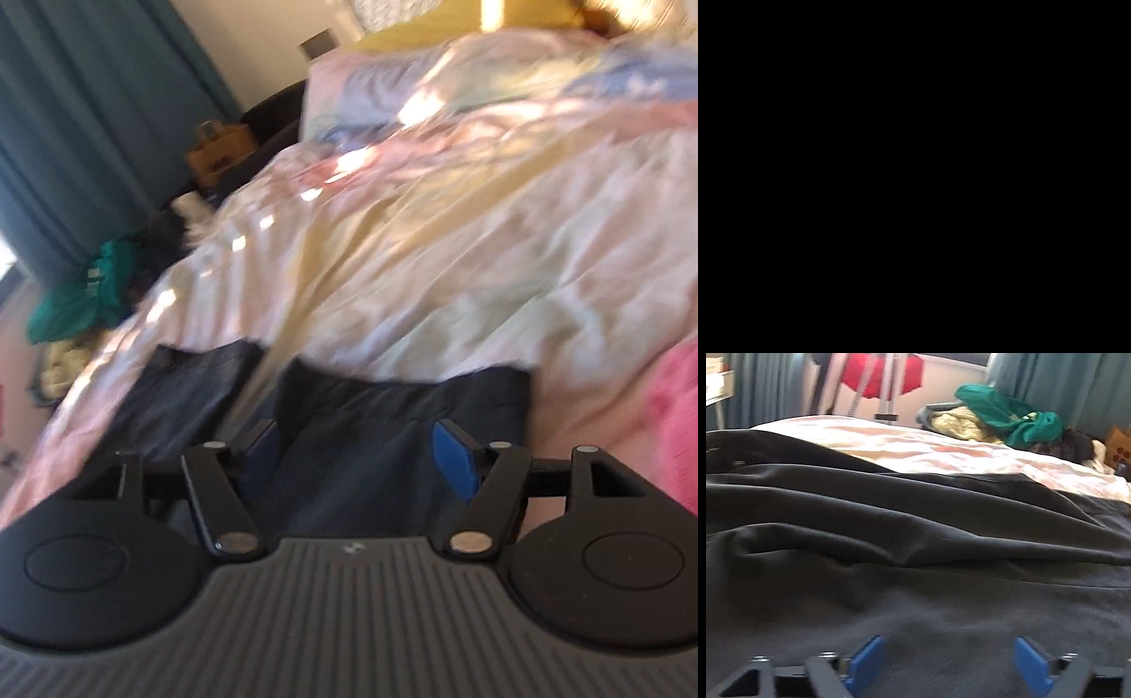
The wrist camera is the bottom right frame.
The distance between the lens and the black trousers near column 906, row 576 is 28cm.
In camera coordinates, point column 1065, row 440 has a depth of 145cm.
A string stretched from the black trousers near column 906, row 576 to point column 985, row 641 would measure 9cm.
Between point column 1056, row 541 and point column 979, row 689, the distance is 26cm.
